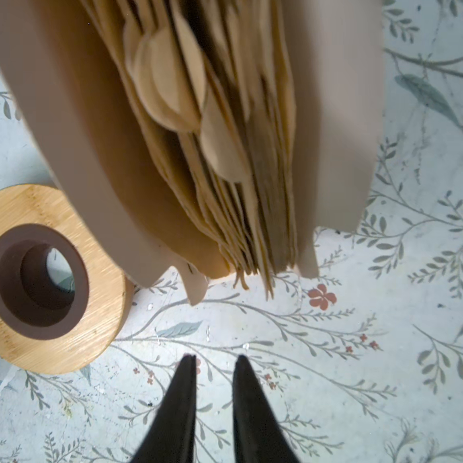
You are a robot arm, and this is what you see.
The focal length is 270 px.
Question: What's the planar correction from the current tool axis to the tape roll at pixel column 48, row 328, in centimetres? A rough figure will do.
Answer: 9 to the left, 3 down

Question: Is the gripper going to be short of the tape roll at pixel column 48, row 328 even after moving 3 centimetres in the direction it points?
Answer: Yes.

